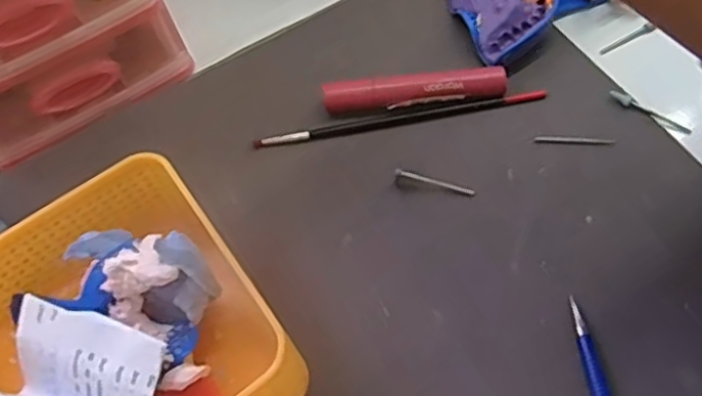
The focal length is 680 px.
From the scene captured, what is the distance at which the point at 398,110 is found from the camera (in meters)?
0.395

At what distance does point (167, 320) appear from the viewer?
0.336 meters

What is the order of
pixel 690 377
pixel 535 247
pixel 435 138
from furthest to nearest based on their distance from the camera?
pixel 435 138 → pixel 535 247 → pixel 690 377

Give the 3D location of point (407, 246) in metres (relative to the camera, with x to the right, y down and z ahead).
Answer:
(0.031, 0.024, 0.359)

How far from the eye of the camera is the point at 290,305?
352 mm

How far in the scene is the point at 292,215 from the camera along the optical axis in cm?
37.6

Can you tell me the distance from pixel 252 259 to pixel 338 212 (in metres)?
0.051

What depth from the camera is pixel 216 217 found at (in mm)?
385

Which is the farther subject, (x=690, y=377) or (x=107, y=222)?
(x=107, y=222)

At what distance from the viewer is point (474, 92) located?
1.274 ft

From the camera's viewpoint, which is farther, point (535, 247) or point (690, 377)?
point (535, 247)

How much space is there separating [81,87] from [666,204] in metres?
0.337

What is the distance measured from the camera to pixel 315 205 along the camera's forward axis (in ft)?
1.236

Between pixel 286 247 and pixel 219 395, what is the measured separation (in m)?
0.079

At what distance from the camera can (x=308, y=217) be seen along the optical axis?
14.71 inches

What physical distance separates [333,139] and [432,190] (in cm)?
6.6

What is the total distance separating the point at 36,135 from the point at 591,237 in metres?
0.324

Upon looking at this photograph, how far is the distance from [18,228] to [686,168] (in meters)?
0.341

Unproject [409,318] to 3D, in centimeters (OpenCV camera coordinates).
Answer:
(3.0, 5.8, 34.2)

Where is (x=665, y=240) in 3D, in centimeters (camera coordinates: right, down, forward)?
(16.3, 2.1, 34.3)

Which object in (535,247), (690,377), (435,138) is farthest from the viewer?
(435,138)

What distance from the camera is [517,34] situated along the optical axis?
402 mm
